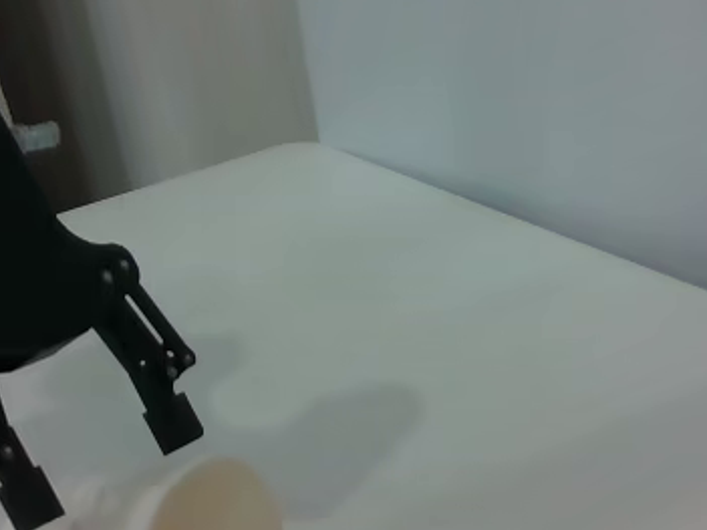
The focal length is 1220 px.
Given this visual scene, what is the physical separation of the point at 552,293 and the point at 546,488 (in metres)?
0.186

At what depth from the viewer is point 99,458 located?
1.828ft

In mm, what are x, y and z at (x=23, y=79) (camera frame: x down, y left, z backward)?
(-313, 558, -2065)

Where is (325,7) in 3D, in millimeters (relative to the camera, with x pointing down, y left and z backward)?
(-190, 21, -906)

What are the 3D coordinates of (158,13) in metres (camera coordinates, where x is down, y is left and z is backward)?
(-0.301, 0.234, -1.466)

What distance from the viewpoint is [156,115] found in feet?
5.187

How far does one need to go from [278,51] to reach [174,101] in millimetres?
324

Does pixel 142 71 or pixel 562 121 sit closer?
pixel 562 121

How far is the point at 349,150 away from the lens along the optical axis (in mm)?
941

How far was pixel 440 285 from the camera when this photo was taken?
68.7 centimetres

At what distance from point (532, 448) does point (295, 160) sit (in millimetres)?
454

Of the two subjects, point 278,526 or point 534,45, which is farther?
point 534,45

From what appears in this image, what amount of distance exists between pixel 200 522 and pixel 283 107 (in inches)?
35.34

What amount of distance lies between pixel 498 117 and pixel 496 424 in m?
0.277

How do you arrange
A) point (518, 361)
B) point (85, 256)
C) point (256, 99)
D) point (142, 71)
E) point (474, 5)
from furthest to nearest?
point (142, 71) → point (256, 99) → point (474, 5) → point (518, 361) → point (85, 256)

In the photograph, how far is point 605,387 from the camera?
0.561 m

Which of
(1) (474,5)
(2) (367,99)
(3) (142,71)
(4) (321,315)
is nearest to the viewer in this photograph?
(4) (321,315)

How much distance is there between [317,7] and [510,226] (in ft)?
0.868

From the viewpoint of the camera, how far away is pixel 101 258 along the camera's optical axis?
39.6 cm

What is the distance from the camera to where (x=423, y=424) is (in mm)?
550

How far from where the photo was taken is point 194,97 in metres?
1.453

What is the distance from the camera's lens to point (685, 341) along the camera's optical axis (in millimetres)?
593

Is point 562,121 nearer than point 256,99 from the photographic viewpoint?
Yes
